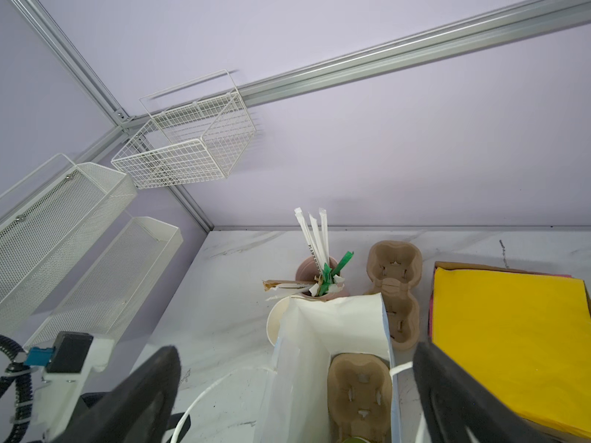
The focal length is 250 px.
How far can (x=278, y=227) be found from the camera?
79.7 cm

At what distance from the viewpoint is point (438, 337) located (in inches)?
16.33

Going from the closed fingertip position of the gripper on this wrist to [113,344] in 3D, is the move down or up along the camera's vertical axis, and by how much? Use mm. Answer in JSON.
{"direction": "down", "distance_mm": 72}

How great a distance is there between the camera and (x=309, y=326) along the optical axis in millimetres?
337

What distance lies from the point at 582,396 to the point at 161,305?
0.883 m

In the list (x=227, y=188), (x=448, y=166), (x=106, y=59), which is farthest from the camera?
(x=227, y=188)

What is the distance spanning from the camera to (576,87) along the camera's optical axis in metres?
0.355

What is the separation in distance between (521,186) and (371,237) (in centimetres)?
31.0

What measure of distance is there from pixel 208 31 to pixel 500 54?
1.531 feet

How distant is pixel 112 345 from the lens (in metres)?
0.260

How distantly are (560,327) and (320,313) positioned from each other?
0.368 m

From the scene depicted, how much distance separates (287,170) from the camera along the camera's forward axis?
0.628 meters

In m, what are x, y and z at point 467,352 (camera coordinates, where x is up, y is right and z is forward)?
(-0.189, 0.264, 0.391)

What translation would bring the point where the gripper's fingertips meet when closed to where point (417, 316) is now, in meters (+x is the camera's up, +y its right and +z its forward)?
(-0.108, 0.216, 0.348)

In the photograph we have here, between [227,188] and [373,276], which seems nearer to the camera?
[373,276]

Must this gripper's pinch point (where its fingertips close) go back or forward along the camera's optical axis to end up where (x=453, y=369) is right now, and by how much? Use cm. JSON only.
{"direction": "back", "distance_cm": 1.9}

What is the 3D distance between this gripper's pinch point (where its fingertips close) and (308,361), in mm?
275

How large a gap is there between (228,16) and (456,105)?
1.335 feet

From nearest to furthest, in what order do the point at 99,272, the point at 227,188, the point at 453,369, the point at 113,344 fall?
1. the point at 453,369
2. the point at 113,344
3. the point at 99,272
4. the point at 227,188

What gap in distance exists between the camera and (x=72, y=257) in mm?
458

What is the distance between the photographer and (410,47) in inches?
14.15

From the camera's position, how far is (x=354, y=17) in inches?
14.37

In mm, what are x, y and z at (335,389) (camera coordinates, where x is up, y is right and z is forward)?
(-264, 67, 428)

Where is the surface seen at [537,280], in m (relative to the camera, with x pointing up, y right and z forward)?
(-0.091, 0.398, 0.414)

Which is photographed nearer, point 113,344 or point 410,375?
point 113,344

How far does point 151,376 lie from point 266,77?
0.493m

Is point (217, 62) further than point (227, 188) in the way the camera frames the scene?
No
